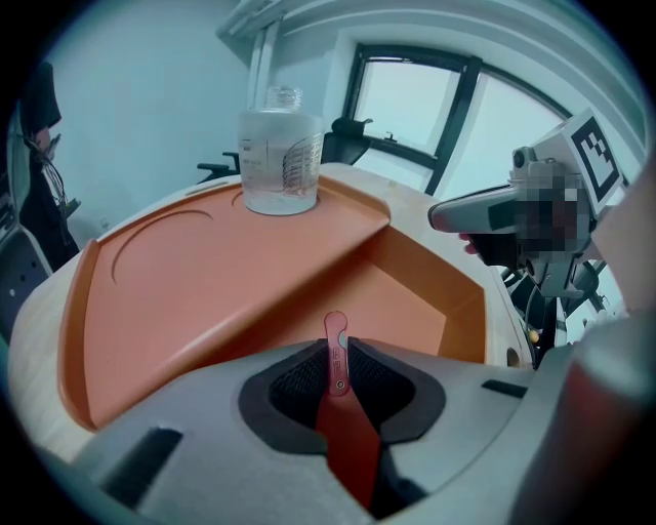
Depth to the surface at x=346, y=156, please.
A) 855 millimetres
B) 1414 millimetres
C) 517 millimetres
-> A
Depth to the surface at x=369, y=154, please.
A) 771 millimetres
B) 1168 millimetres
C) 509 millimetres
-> B
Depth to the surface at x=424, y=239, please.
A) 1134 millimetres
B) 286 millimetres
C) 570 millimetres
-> B
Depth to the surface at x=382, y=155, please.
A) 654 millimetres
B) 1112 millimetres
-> B
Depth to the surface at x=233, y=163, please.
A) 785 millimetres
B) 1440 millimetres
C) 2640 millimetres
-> B
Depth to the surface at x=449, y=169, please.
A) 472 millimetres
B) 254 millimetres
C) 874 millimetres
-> C
